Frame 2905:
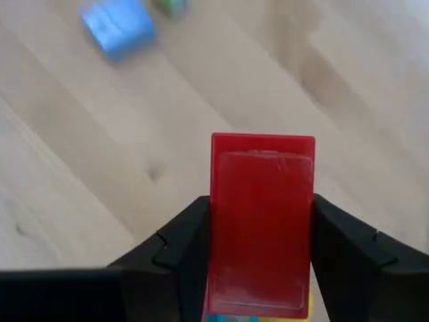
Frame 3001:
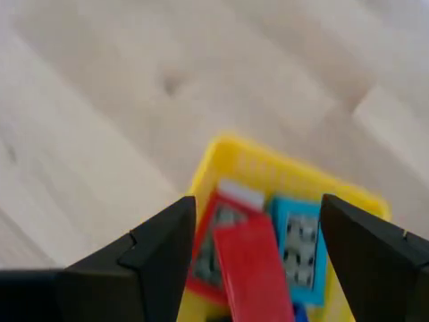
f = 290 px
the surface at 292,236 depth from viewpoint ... 18.2 centimeters
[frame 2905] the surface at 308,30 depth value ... 33.4 centimeters
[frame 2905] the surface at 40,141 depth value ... 27.9 centimeters
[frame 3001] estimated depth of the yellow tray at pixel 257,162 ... 17.4 centimeters
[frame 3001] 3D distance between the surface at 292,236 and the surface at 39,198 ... 17.7 centimeters
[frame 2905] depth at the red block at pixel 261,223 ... 9.2 centimeters
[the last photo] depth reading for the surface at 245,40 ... 24.1 centimeters
